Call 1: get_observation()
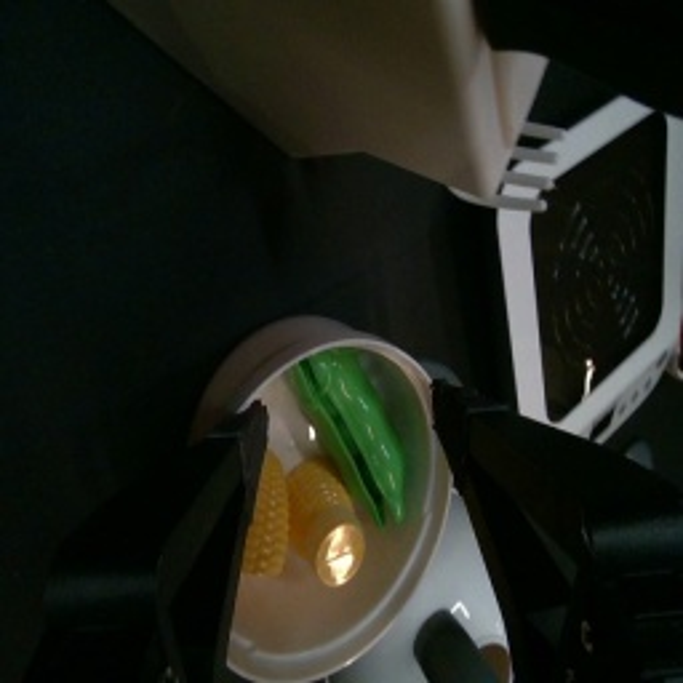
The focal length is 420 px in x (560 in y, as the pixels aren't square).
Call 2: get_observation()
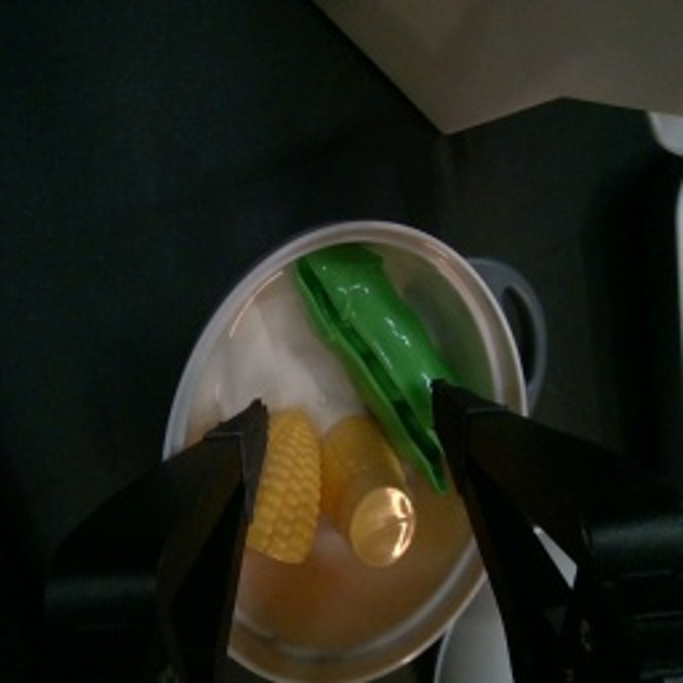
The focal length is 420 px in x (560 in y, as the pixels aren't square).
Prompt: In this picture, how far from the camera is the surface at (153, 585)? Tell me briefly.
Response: Looks like 68 mm.

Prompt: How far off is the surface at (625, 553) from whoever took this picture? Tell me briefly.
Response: Close to 71 mm.

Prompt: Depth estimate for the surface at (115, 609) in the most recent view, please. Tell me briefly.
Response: 68 mm from the camera.

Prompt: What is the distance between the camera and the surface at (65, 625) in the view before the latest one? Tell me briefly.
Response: Looks like 68 mm.

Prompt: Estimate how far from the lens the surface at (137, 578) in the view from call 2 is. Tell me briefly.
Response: The depth is 69 mm.

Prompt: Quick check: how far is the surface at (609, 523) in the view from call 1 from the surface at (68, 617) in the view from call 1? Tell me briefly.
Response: Just about 92 mm.

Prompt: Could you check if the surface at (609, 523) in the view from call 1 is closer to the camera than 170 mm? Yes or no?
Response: Yes.

